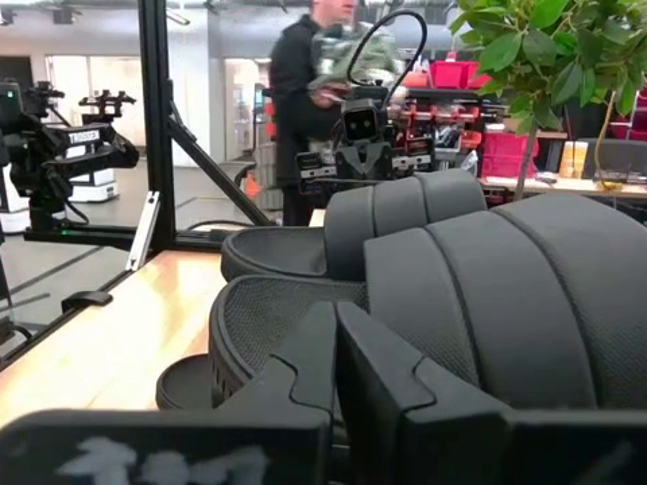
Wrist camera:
estimated depth of the surface at (12, 155) (inches)	28.8
depth to the surface at (321, 158) (inches)	23.7
the surface at (329, 406) distance from lens (inches)	2.3
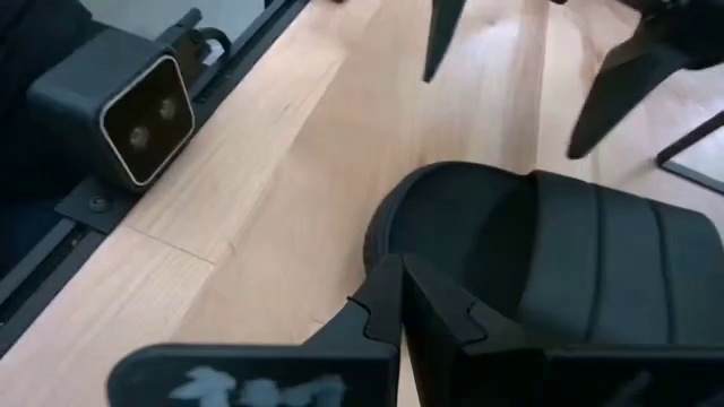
estimated depth of the surface at (140, 96) (inches)	5.3
depth to the surface at (629, 150) (inches)	10.4
the surface at (295, 250) distance from lens (inches)	6.5
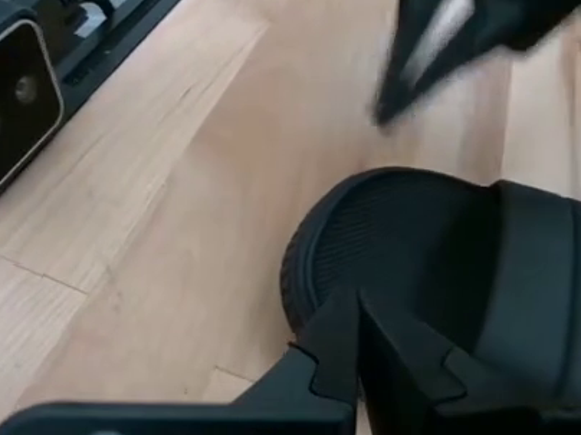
estimated depth of the surface at (89, 151) (inches)	7.0
depth to the surface at (419, 217) (inches)	6.5
the surface at (555, 170) distance from lens (inches)	9.7
